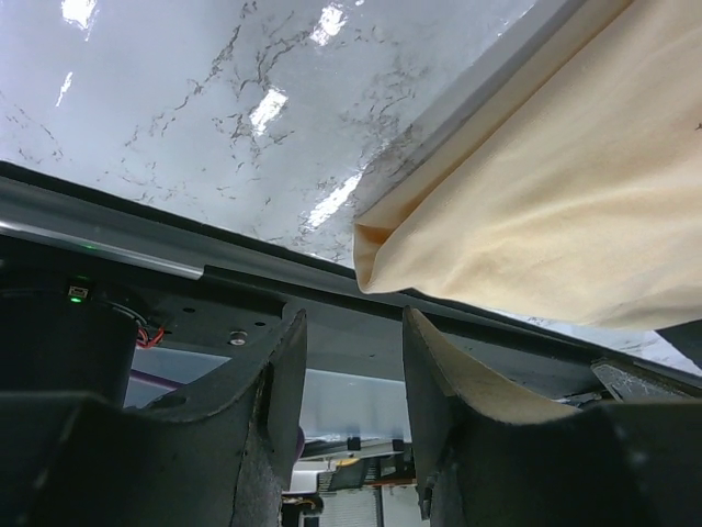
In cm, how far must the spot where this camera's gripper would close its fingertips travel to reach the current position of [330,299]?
10.1

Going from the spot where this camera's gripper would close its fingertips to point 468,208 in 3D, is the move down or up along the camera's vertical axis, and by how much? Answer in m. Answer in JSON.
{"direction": "up", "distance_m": 0.038}

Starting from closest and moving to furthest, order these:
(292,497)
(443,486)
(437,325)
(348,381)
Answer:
(443,486) < (437,325) < (348,381) < (292,497)

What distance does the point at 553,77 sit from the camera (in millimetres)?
104

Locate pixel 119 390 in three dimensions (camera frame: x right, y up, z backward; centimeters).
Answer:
(-10.6, -5.6, -19.0)

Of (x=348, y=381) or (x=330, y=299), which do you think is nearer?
(x=330, y=299)

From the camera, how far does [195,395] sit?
7.6 cm

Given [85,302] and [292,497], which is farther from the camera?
[292,497]

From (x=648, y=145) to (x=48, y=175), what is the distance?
0.624 ft

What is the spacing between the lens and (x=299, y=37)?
0.10 metres

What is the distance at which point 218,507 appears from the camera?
0.210 ft

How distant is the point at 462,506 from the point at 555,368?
391mm

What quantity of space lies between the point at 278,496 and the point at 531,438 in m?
0.07

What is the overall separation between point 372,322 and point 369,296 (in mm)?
26

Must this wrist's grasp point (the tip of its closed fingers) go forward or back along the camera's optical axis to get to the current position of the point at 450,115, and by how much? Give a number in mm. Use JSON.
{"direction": "back", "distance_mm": 21}

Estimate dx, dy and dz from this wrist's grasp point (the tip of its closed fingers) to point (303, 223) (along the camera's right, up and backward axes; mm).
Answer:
(-20, 36, -28)

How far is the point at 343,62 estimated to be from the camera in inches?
4.36

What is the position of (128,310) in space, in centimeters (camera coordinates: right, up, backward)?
(-10.6, -2.1, -19.9)

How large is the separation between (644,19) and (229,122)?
105mm

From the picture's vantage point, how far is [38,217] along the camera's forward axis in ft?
0.56

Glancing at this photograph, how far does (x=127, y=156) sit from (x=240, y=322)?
4.89 inches

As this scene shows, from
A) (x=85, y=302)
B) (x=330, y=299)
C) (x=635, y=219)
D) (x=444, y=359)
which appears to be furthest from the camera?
(x=330, y=299)

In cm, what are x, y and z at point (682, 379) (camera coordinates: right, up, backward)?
(36.5, -12.8, -47.6)

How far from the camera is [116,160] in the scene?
13.9cm

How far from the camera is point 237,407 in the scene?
69 mm

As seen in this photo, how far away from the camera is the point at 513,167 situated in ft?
0.42

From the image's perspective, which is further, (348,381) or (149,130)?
(348,381)
